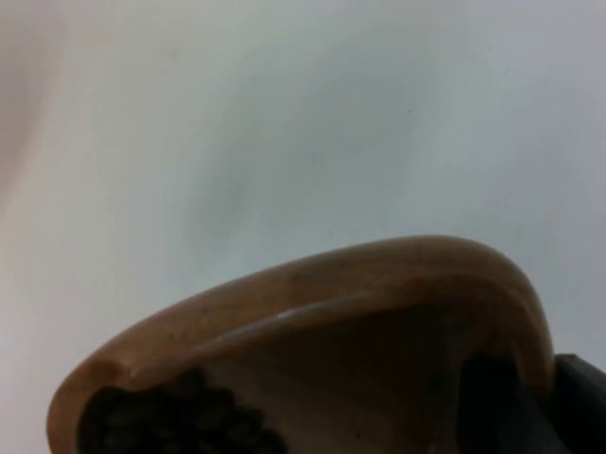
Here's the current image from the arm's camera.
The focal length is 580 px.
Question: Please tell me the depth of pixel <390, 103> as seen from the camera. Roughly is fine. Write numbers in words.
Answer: Thirty centimetres

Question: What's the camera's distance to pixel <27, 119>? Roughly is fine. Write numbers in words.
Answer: Thirty-one centimetres

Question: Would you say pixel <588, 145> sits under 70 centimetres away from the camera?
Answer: Yes

